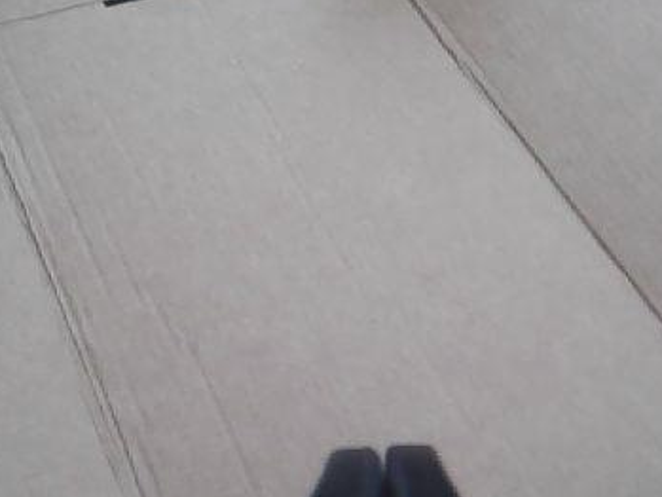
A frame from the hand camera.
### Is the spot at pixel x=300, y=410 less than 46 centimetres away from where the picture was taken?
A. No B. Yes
B

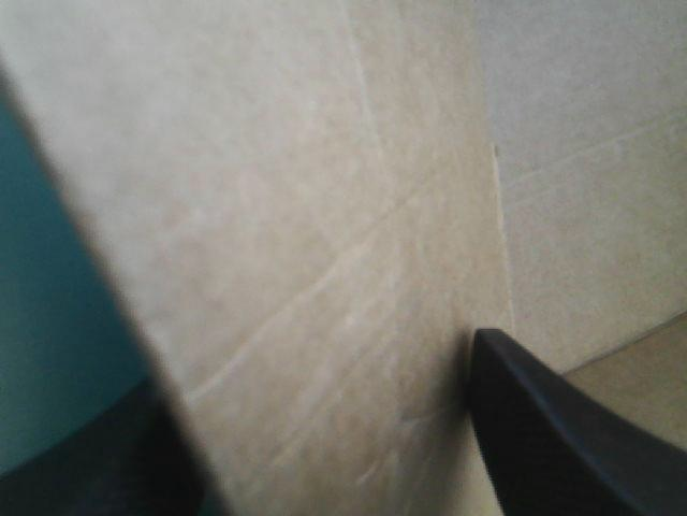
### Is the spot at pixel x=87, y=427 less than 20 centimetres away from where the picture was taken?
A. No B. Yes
B

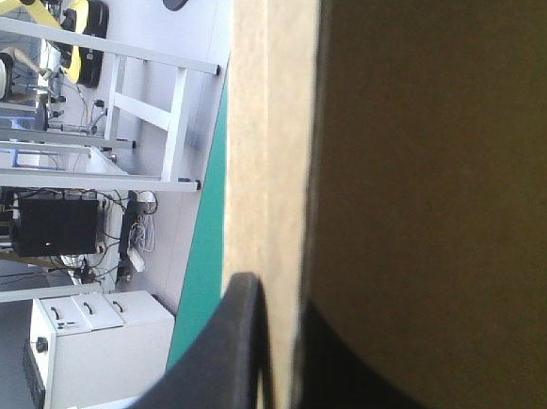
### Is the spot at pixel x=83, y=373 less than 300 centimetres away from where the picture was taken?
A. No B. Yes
B

